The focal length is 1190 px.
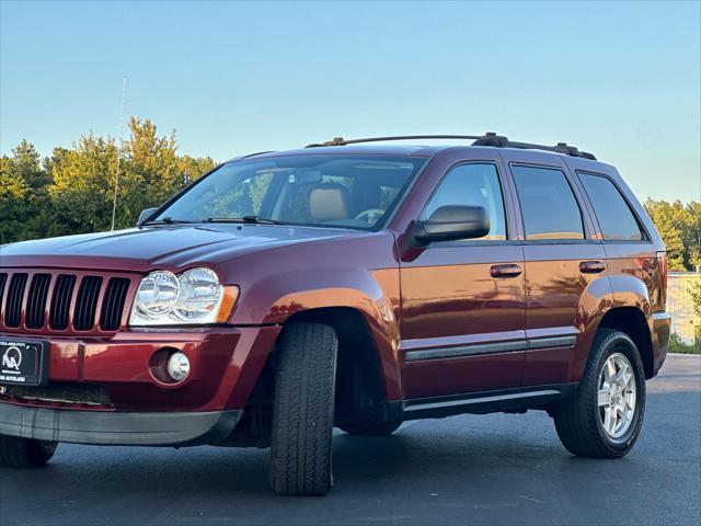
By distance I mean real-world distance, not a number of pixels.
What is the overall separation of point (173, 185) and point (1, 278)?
233 ft

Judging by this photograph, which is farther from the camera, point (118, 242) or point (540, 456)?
point (540, 456)

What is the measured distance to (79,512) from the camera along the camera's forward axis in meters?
5.29

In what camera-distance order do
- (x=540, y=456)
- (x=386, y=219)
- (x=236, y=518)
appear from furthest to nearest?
(x=540, y=456) → (x=386, y=219) → (x=236, y=518)

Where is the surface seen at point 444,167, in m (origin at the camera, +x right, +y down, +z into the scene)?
(0.53, -0.54, 6.72)

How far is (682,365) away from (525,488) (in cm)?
1126

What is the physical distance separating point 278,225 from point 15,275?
1.43 meters

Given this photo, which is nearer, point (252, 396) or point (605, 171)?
point (252, 396)

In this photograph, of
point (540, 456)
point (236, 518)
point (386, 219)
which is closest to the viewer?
point (236, 518)

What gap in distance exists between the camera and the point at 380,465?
6.98m

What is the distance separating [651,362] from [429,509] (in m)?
3.28

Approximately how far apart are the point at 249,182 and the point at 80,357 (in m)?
2.22

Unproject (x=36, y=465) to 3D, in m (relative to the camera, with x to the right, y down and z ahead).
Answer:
(-1.71, 1.10, 6.50)

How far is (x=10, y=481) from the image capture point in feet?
19.9

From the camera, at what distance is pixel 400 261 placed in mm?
6059

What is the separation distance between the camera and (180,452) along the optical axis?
7230 mm

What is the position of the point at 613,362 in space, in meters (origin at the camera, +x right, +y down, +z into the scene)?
(1.74, 0.65, 7.89)

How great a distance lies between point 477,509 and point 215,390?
4.58 feet

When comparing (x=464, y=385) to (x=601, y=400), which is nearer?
(x=464, y=385)

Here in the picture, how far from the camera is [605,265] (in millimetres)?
7734

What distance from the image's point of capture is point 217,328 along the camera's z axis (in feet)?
17.2

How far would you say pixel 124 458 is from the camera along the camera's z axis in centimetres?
690

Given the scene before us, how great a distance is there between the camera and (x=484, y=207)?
673 centimetres
